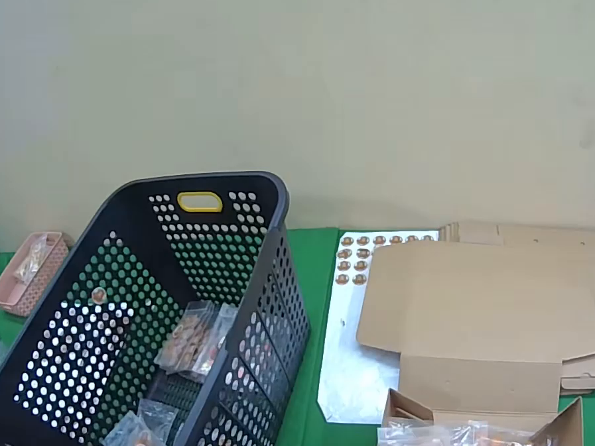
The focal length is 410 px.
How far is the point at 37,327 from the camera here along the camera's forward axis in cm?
61.0

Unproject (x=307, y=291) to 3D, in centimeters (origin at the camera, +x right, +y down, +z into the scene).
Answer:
(2.2, 15.6, 91.7)

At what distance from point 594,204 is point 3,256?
2268mm

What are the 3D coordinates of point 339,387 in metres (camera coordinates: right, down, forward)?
(0.074, 0.310, 0.722)

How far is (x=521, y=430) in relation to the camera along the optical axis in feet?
1.803

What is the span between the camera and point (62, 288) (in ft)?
2.218

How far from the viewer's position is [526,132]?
72.4 cm

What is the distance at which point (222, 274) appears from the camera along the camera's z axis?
858 millimetres

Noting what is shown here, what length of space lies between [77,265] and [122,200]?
15.4 centimetres

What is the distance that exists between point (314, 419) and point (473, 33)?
759 mm

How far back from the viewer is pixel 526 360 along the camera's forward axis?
0.620 m

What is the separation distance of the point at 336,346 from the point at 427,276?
243 millimetres

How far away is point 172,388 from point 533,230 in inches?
36.37

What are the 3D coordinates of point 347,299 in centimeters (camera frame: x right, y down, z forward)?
(10.8, 16.8, 87.3)

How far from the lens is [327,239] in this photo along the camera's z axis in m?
1.013

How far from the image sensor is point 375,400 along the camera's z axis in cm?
67.8

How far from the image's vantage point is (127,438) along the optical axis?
69.3 cm
